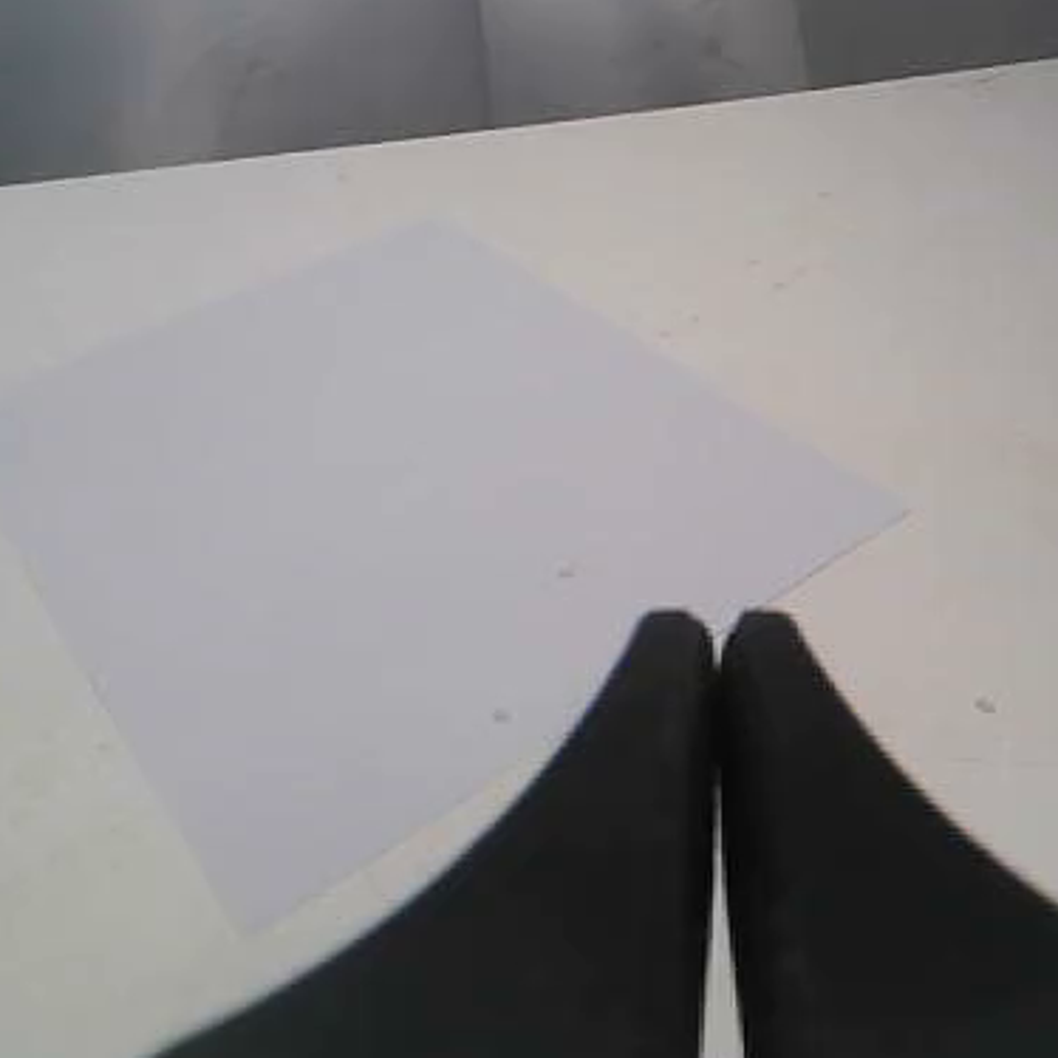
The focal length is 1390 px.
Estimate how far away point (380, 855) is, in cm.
32.4
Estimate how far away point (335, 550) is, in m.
0.418
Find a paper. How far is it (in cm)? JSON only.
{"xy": [349, 521], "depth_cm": 42.9}
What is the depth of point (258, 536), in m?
0.426
